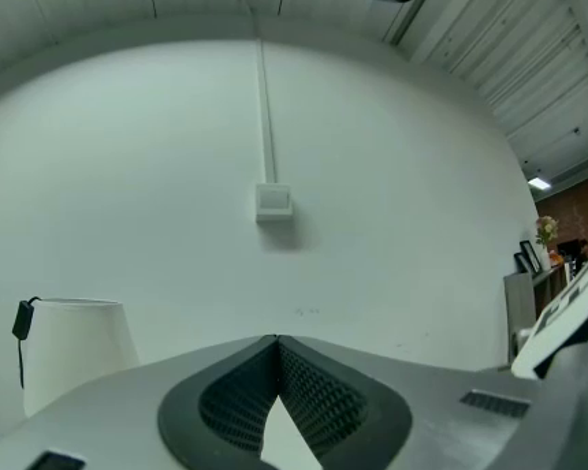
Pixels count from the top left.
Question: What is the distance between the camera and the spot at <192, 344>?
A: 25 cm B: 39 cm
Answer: B

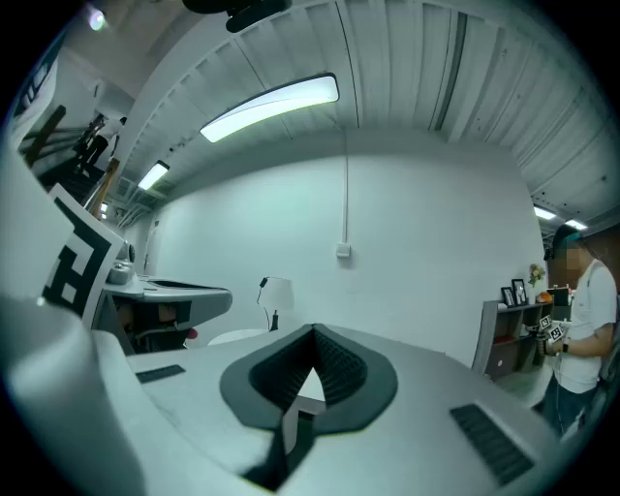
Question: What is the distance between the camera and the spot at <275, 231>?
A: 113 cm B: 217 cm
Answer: A

